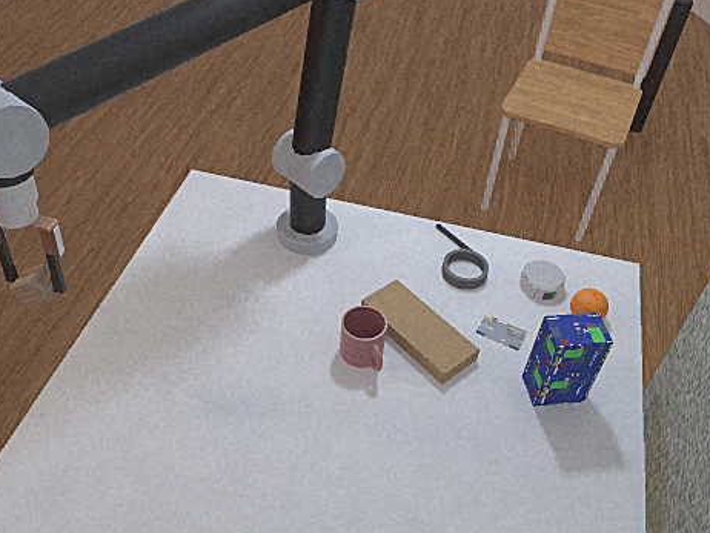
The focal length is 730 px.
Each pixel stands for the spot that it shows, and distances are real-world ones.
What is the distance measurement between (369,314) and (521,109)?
153.2 centimetres

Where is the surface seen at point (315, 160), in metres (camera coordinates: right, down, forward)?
(-0.071, -0.193, 1.348)

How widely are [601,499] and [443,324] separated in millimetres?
400

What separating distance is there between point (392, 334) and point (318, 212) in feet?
0.965

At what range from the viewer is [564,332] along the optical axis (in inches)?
46.12

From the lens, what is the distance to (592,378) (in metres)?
1.229

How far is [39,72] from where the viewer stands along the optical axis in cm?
91.9

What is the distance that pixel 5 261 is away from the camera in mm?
1062

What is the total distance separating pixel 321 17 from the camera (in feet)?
3.959

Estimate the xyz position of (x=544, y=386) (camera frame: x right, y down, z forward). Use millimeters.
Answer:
(318, 201, 1225)

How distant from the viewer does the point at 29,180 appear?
96.1 cm

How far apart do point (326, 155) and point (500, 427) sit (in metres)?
0.573

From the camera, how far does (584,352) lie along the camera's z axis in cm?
117.1

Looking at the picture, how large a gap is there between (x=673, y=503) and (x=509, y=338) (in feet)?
1.598

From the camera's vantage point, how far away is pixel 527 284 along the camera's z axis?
56.71 inches

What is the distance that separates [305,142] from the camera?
1344 millimetres

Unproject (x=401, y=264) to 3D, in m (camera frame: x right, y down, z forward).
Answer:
(0.095, -0.003, 1.496)
